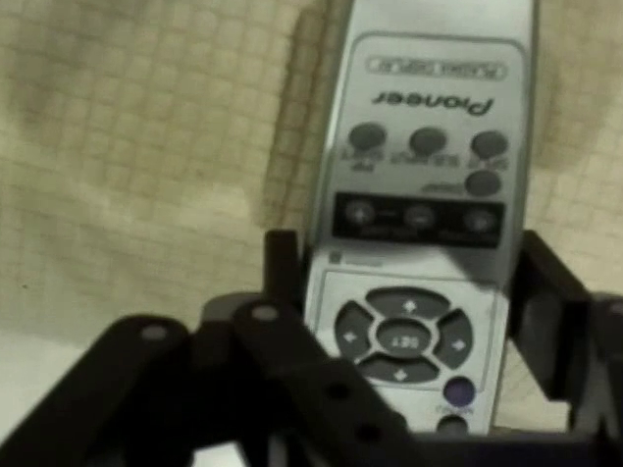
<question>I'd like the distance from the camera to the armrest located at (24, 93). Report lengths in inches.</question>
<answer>6.8 in</answer>
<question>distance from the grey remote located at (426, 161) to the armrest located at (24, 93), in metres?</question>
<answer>0.099 m</answer>
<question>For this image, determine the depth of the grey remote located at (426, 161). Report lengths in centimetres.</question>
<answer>14.8 cm</answer>
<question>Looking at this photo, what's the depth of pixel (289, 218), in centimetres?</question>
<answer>19.1 cm</answer>
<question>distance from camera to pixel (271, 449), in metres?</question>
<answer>0.108 m</answer>
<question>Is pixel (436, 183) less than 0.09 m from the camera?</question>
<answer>No</answer>
